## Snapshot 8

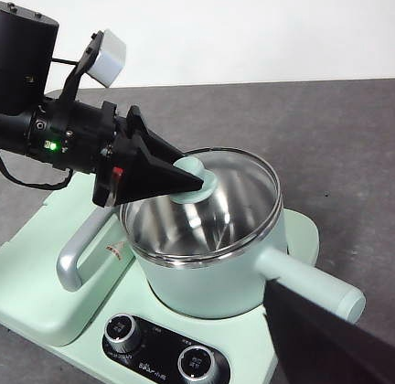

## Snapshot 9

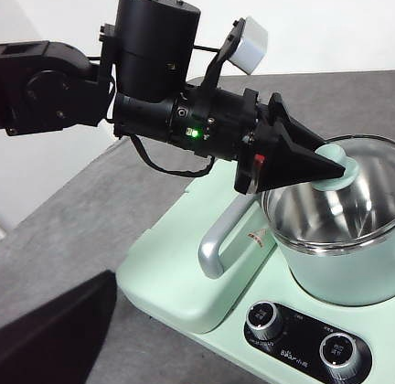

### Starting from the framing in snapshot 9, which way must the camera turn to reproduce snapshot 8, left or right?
right

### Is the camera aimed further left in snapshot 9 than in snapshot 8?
yes

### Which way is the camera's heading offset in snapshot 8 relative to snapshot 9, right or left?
right

